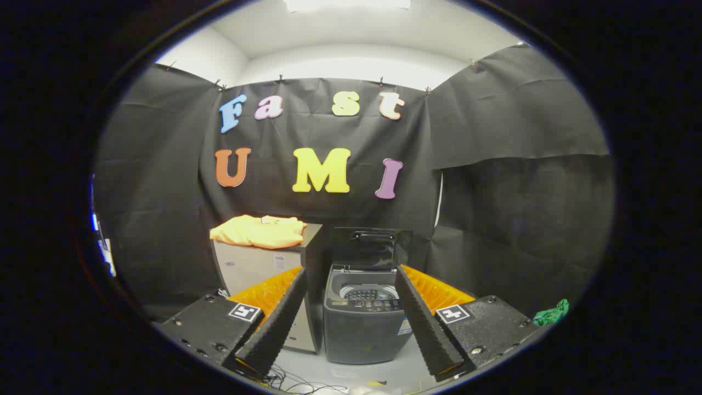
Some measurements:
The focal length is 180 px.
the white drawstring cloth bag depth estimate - not in this picture
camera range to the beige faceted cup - no beige faceted cup in view
the small dark grey washing machine distance from lens - 0.444 meters
